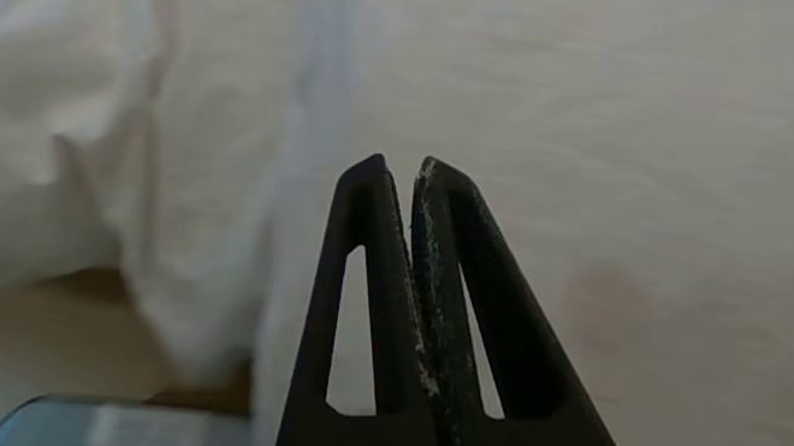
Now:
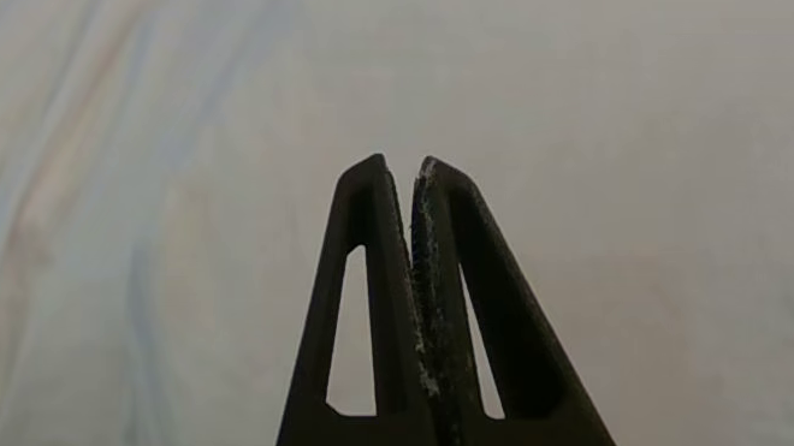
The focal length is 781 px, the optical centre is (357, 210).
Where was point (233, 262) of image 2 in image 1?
out of view
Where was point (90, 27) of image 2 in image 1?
out of view
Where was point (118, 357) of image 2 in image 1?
[303, 7]
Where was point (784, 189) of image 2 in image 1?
out of view
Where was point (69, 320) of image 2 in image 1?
out of view
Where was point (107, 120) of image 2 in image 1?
out of view
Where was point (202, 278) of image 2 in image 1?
out of view
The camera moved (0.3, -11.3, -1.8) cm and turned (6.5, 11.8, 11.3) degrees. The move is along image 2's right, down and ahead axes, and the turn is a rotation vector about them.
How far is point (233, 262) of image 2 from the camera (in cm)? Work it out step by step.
Same point in image 1: out of view, so can't triangulate
Depth by eye ~ 33.2 cm
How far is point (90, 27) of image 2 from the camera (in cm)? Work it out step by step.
Same point in image 1: out of view, so can't triangulate
Depth by eye ~ 44.9 cm
